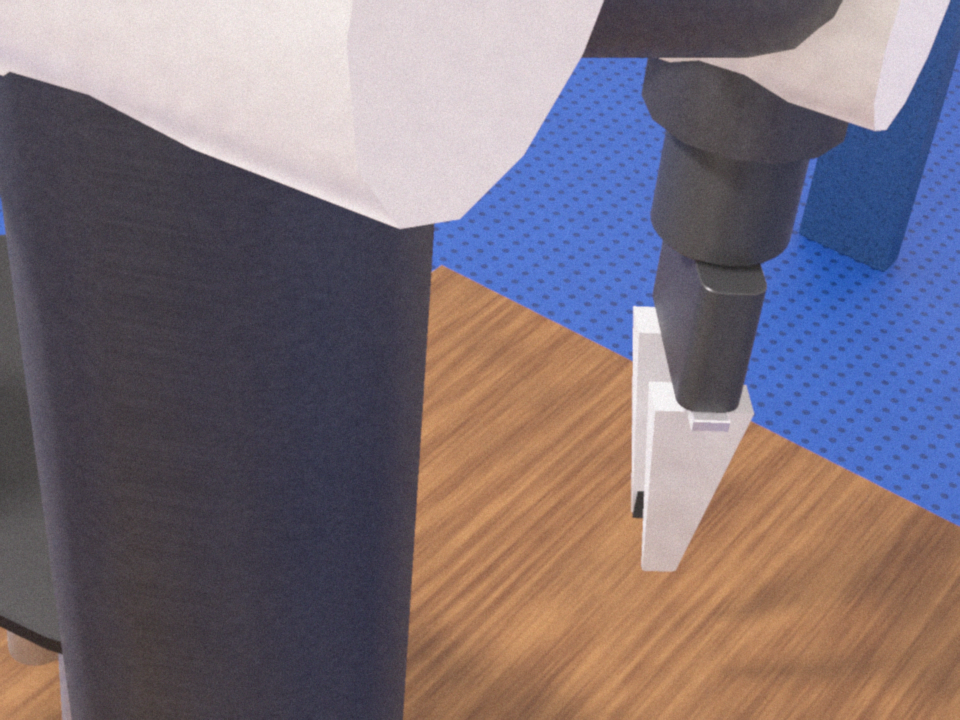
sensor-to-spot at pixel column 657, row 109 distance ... 705 millimetres
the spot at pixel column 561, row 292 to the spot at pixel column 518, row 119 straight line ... 2250 millimetres
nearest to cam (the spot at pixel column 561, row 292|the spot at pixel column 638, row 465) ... the spot at pixel column 638, row 465
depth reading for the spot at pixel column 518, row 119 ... 315 millimetres
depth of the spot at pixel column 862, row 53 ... 629 millimetres
